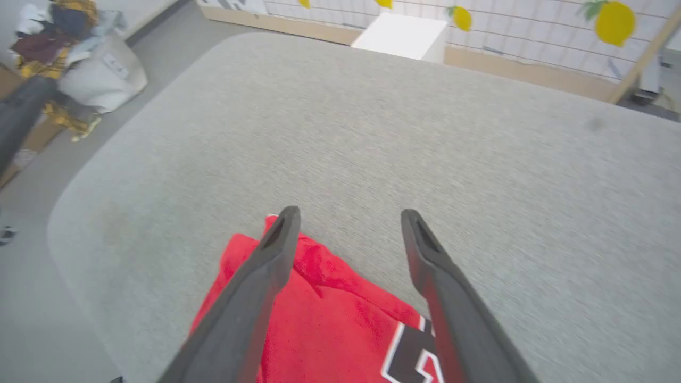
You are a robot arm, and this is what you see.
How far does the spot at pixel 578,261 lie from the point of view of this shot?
0.184 m
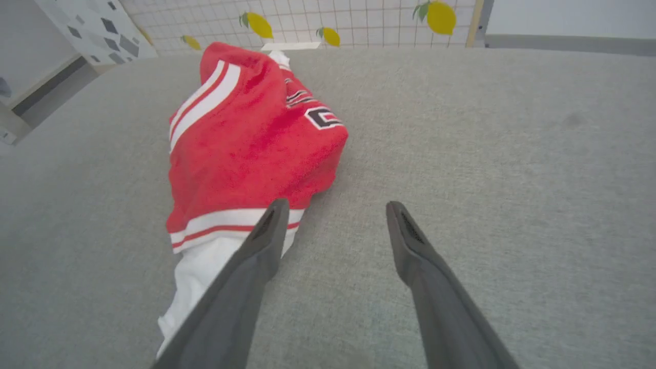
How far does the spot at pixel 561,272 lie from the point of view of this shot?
0.147 m
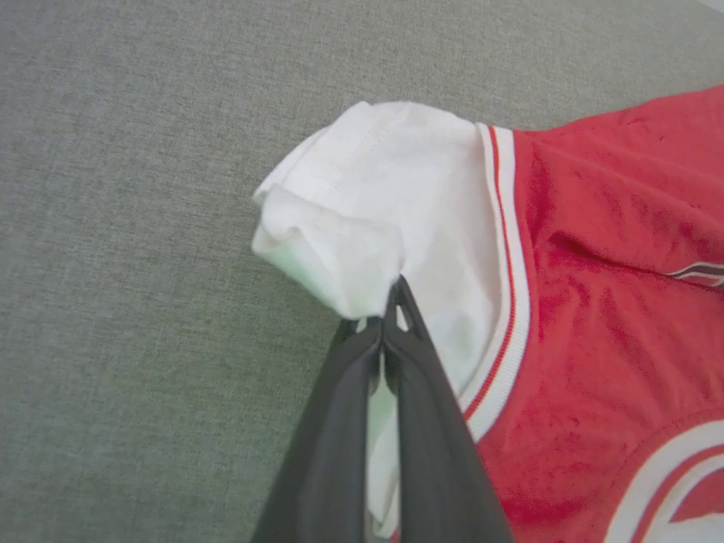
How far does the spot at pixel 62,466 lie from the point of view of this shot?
0.112 m
